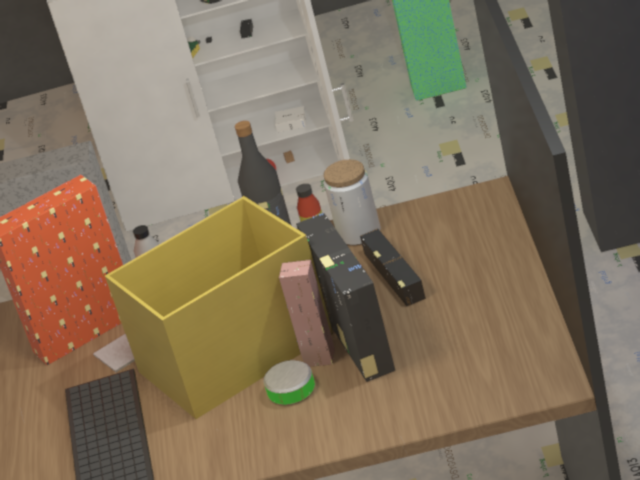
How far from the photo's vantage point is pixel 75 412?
3183mm

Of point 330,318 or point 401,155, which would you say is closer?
point 330,318

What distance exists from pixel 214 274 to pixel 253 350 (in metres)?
0.21

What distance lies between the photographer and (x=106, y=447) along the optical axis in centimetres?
308.1

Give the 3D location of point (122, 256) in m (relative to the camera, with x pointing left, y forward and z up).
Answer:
(0.531, 4.838, -0.044)

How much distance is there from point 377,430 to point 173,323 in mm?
384

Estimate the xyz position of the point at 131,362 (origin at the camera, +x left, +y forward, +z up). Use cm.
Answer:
(34.5, 329.4, -22.4)

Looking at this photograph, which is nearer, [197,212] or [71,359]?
[71,359]

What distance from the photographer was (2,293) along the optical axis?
499.2cm

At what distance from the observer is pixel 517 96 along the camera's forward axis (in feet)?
9.72

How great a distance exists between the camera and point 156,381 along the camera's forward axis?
320.2cm

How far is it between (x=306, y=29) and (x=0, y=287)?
111.6 cm

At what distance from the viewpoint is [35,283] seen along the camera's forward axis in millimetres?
3263

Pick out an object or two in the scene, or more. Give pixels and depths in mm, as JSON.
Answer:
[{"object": "box", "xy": [307, 313], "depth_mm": 3099}]

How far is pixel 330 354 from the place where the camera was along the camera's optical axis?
10.338 feet

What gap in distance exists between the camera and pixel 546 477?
3913 millimetres

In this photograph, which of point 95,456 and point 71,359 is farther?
point 71,359

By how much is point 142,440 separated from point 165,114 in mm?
1980
